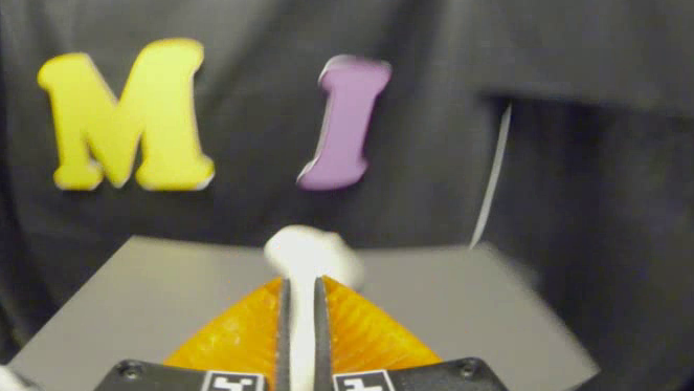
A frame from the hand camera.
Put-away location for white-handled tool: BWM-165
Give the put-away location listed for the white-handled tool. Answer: BWM-165
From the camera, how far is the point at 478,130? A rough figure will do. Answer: The point at 478,130 is at a depth of 65 centimetres.
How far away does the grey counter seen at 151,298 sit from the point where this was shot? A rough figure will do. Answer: Along the camera's viewing axis, the grey counter seen at 151,298 is 31 centimetres out.
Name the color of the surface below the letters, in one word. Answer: Grey
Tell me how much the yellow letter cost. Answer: I can't tell the yellow letter's price from the photo.
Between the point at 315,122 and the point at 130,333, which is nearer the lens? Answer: Between the point at 130,333 and the point at 315,122, the lens is nearest to the point at 130,333.
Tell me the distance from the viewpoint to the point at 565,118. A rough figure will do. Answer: The distance between the lens and the point at 565,118 is 45 centimetres.
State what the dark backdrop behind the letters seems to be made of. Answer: It seems to be made of black fabric.
